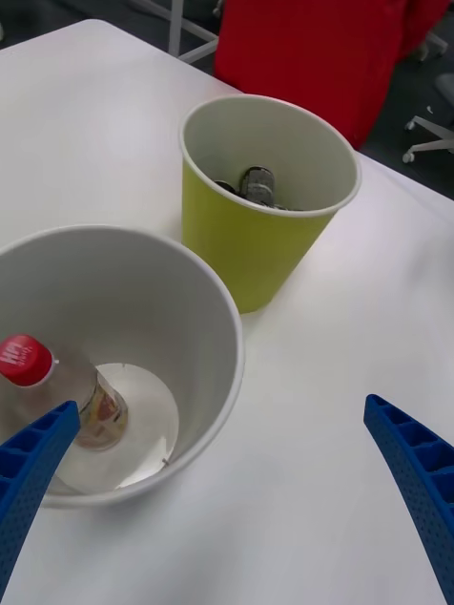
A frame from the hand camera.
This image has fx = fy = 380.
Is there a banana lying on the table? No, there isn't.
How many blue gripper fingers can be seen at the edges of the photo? There are two blue gripper fingers.
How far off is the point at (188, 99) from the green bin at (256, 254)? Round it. 23 inches
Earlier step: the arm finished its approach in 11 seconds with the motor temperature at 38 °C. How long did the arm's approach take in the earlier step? The approach took 11 seconds.
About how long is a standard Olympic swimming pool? 50 metres
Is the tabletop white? Yes, the tabletop is white.
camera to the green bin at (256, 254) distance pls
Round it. 17 inches
